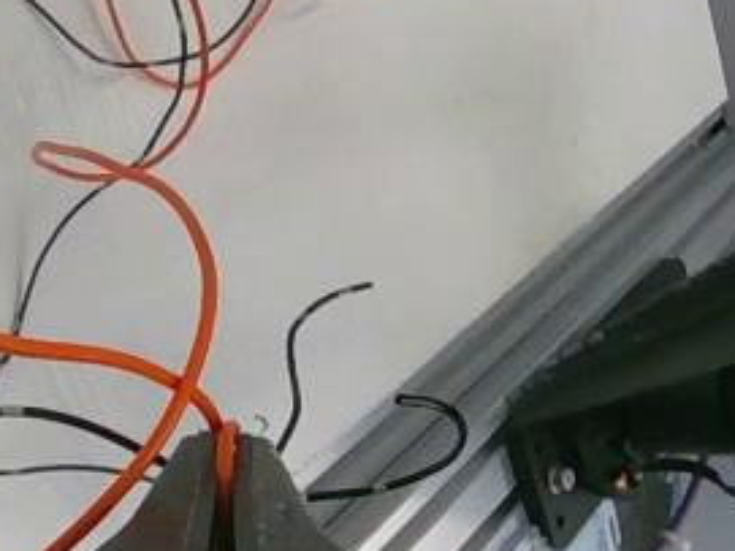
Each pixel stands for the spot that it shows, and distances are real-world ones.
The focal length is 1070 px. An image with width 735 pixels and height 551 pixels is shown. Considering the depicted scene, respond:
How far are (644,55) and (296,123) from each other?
12.02 inches

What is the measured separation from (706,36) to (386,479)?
417mm

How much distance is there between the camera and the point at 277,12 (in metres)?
0.390

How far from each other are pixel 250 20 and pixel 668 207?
357mm

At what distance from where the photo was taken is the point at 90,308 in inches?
12.36

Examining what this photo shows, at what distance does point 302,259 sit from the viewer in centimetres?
39.0

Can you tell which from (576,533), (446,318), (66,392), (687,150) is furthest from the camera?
(687,150)

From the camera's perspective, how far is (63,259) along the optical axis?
1.010ft

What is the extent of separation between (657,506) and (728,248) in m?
0.198

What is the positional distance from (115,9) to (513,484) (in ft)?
0.920

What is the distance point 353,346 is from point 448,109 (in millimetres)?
123

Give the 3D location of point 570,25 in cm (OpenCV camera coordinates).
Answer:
(10.2, -12.6, 56.5)

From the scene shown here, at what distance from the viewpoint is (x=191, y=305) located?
0.346m

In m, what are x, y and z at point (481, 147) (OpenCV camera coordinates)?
(0.049, -0.056, 0.491)

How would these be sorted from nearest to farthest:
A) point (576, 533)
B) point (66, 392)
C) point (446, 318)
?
point (66, 392) < point (446, 318) < point (576, 533)

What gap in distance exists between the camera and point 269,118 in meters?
0.383

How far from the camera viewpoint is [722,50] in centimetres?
78.3

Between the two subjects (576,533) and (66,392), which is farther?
(576,533)

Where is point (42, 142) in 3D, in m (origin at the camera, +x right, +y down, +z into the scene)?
(-0.095, -0.039, 0.305)

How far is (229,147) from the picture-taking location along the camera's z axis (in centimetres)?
36.5

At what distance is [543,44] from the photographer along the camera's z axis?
0.541 m

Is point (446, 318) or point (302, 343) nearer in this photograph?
point (302, 343)

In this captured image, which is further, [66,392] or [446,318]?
[446,318]
